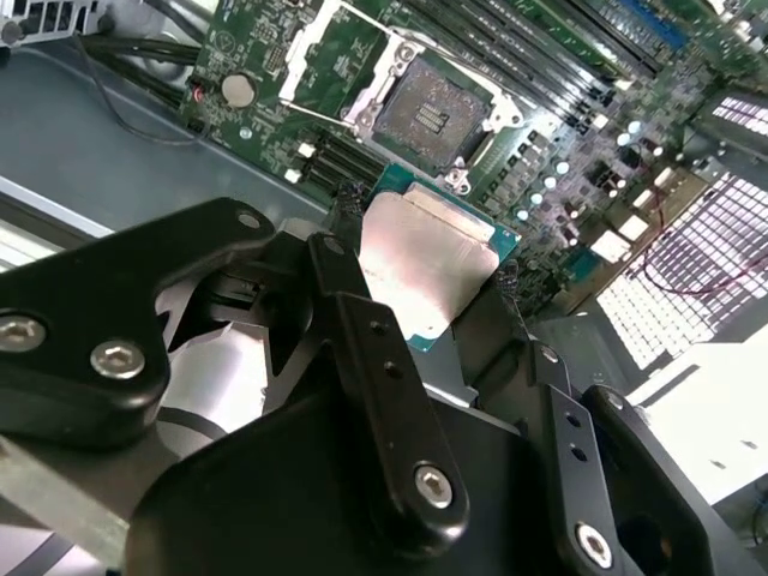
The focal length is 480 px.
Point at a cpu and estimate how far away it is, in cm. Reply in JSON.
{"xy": [427, 258], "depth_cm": 14.1}
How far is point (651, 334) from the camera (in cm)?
27.6
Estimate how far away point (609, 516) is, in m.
0.073
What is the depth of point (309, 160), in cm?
31.5
